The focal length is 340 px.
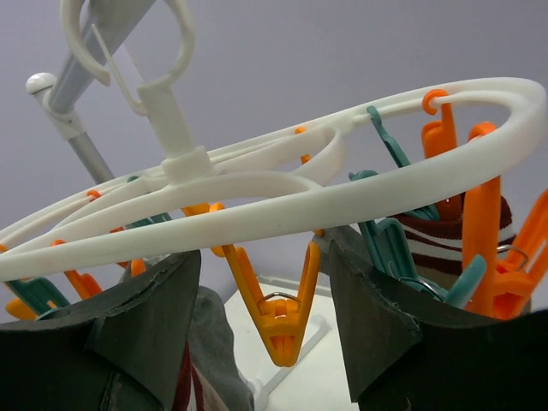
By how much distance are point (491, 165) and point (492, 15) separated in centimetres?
31.9

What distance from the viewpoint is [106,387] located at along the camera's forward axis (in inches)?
2.69

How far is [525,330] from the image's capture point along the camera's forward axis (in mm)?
38

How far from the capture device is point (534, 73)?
12.83 inches

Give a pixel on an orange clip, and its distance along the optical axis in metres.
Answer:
(280, 321), 0.134 metres

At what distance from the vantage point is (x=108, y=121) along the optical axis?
0.66m

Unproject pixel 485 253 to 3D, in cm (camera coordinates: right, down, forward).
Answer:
(7.4, 1.6, 11.8)

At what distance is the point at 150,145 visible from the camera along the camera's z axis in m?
0.72

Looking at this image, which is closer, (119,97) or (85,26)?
(85,26)

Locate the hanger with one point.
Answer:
(282,210)

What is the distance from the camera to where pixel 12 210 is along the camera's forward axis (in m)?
0.55

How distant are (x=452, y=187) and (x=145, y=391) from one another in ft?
0.33

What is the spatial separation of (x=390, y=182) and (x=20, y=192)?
2.147 feet

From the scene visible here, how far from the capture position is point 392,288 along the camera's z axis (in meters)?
0.09

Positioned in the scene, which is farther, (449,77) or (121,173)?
(121,173)

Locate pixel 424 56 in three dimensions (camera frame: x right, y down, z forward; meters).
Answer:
(0.167, -0.170, 0.378)

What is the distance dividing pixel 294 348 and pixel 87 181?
0.62 meters

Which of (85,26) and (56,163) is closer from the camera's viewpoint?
(85,26)

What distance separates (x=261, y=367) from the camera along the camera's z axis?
1.965 feet
